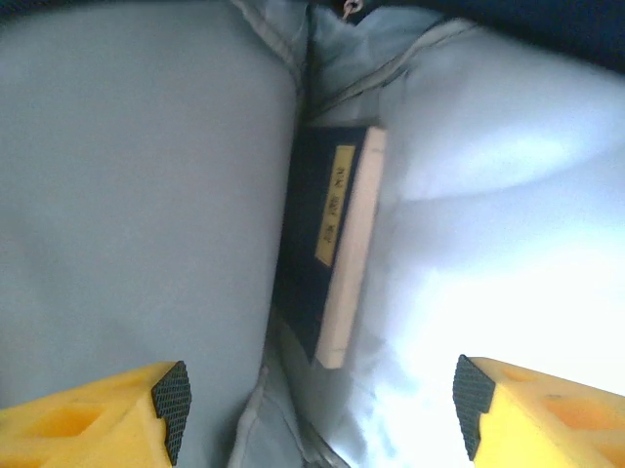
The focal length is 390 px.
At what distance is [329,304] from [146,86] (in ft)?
0.55

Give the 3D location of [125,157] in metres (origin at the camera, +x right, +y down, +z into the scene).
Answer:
(-0.087, -0.038, 0.179)

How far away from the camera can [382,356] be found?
24.3 cm

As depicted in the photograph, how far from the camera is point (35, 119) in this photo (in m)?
0.16

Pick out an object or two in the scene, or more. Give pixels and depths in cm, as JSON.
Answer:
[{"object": "navy book", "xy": [326, 248], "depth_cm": 26.8}]

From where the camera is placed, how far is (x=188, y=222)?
0.648 ft

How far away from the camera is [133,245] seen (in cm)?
18.2

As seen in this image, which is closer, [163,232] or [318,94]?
[163,232]

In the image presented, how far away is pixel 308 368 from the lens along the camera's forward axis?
11.67 inches

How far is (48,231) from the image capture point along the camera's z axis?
0.16 metres

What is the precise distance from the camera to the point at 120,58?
17.5 cm

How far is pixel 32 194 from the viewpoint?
0.525ft

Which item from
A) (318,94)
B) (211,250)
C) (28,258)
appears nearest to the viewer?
(28,258)

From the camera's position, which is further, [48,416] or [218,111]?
[218,111]

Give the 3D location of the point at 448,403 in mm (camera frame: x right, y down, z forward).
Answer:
(74, 89, 207)

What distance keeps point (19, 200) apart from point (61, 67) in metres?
0.06

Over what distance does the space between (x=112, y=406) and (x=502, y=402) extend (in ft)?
0.23

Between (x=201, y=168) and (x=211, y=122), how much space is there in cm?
2.4
